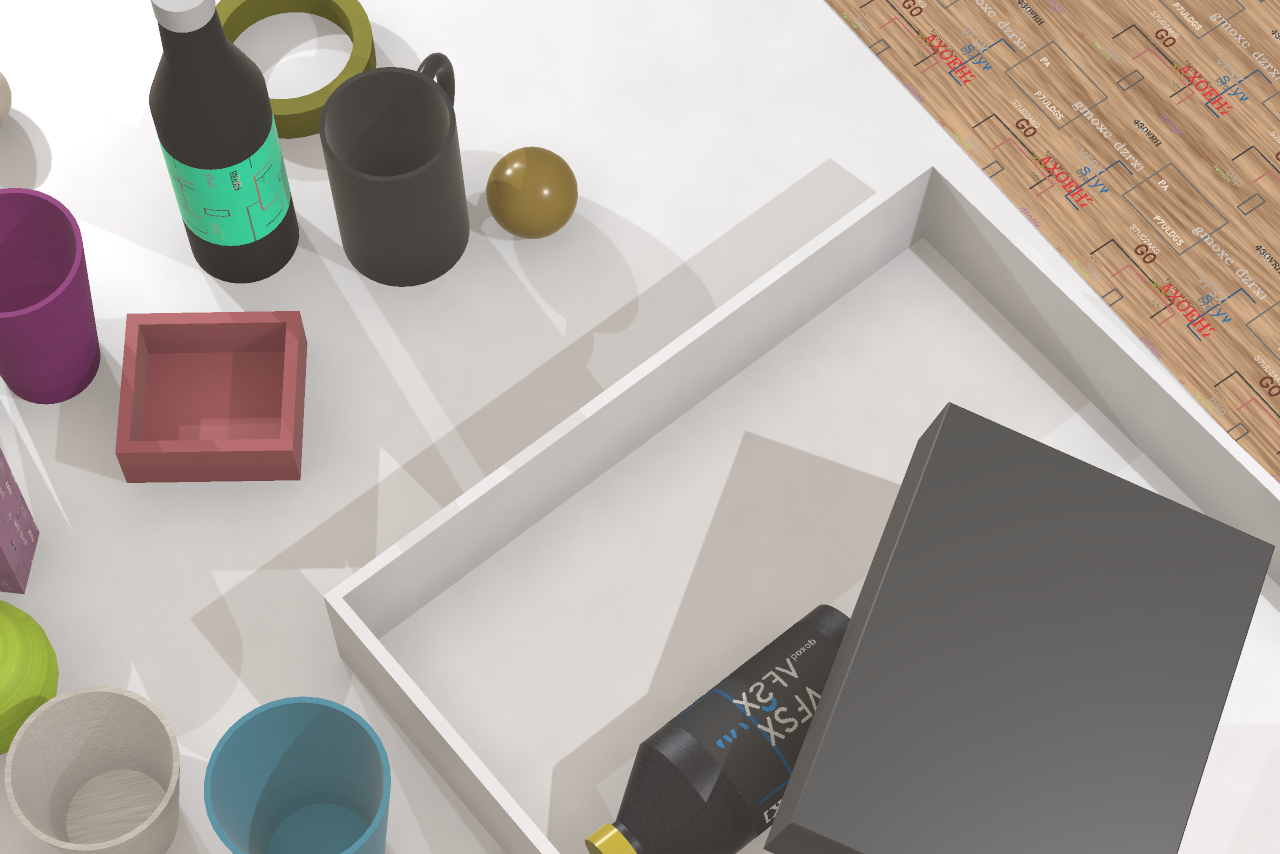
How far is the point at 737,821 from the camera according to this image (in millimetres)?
1381

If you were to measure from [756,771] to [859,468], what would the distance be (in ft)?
0.695

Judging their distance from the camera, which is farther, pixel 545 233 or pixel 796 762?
pixel 545 233

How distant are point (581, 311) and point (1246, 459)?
366mm

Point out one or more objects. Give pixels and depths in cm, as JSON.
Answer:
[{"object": "bottle", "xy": [727, 751], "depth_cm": 138.0}, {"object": "box", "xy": [1024, 662], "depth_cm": 135.6}]

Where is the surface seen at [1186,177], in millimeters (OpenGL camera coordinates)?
(488, 223, -2598)

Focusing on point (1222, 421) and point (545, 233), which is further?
point (1222, 421)

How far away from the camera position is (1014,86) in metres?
2.646

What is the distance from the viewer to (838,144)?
1.624 m

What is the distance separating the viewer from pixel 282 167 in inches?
60.48

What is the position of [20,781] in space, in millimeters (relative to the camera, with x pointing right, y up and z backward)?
(-296, -169, -1389)

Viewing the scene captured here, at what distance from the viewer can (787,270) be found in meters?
1.499

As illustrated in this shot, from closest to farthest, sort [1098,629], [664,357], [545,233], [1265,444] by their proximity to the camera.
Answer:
[1098,629], [664,357], [545,233], [1265,444]

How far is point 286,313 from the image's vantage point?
1.539 meters

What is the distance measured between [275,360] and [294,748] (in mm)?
254

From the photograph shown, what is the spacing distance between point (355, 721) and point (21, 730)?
16.5cm

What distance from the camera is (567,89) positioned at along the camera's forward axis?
1.643m

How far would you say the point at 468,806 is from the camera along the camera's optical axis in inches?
56.74
